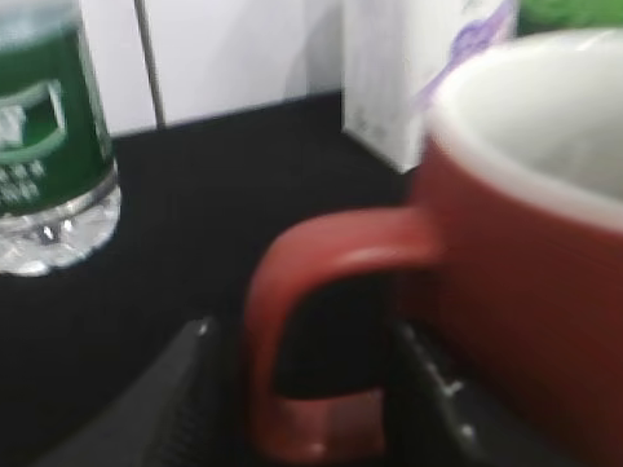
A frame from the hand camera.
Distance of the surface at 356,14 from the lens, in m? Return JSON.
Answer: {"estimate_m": 0.256}
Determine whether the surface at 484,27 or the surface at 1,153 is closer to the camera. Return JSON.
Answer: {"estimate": "surface at 1,153"}
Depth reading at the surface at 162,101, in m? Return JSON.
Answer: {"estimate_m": 0.301}
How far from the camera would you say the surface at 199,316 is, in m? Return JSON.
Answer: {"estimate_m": 0.193}
